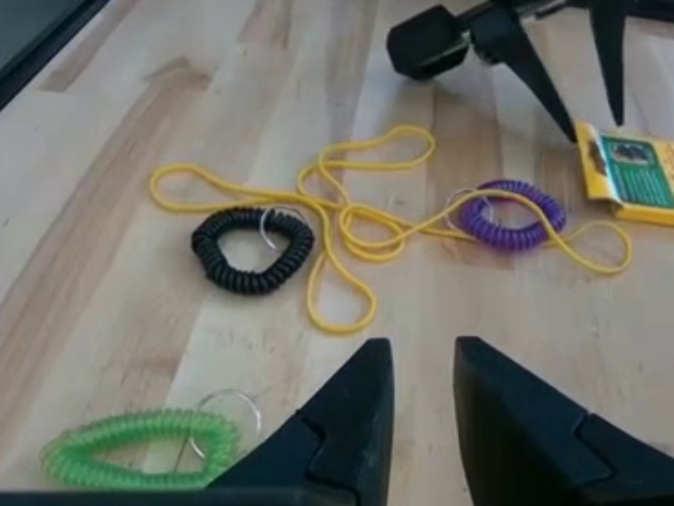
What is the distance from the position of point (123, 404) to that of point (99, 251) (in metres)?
0.08

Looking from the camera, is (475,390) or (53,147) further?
(53,147)

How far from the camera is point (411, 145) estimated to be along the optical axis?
0.34 meters

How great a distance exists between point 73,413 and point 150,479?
3.9cm

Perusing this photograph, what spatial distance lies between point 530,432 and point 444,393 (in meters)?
0.16

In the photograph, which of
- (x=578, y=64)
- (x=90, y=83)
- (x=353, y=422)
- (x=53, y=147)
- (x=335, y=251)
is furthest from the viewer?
(x=578, y=64)

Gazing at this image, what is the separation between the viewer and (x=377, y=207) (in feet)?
0.98

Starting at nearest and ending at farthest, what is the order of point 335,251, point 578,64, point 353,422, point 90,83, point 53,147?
1. point 353,422
2. point 335,251
3. point 53,147
4. point 90,83
5. point 578,64

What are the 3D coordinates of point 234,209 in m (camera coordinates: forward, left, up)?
(0.279, 0.046, 0.020)

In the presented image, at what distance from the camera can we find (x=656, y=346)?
0.25 meters

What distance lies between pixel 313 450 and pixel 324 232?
8.49 inches

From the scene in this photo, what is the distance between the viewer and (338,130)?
34.2 cm

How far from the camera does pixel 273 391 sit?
0.724 ft

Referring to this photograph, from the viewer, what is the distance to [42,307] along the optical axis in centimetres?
24.2

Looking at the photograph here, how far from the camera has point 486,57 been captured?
13.28 inches

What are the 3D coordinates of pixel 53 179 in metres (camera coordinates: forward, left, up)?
(0.295, 0.134, 0.035)

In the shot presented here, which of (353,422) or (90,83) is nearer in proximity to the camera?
(353,422)

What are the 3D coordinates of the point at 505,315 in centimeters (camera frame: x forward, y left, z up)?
(25.3, -7.3, -2.7)

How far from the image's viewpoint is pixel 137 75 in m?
0.37

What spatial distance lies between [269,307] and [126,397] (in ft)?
0.21

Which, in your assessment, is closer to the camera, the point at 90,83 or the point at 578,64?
the point at 90,83

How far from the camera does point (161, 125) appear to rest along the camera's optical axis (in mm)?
333

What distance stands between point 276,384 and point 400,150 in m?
0.16
